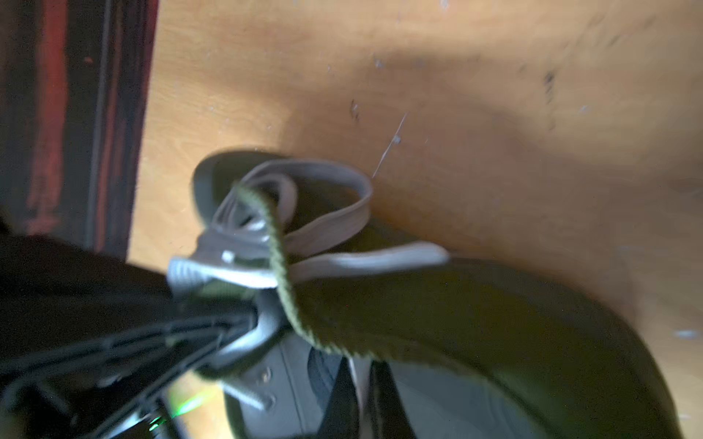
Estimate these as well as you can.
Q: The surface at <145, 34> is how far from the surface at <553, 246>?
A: 24.2 in
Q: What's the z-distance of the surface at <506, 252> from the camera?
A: 5.2 in
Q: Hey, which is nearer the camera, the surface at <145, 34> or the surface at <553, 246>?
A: the surface at <553, 246>
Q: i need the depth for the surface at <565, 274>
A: 4.7 in
